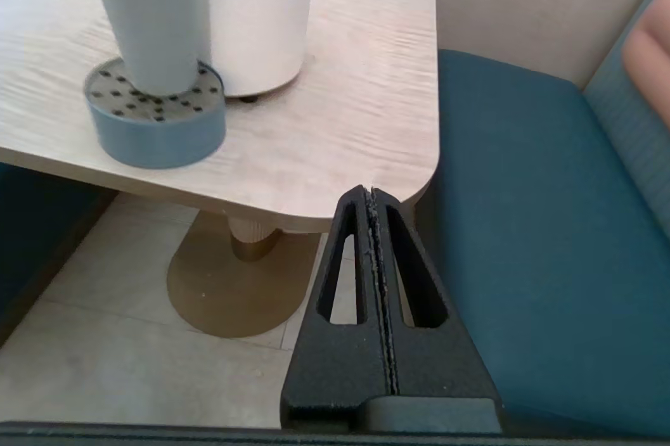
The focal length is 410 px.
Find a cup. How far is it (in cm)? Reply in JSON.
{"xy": [154, 37], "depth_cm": 31.5}
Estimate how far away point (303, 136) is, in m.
0.426
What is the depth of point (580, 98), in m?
1.269
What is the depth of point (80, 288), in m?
1.015
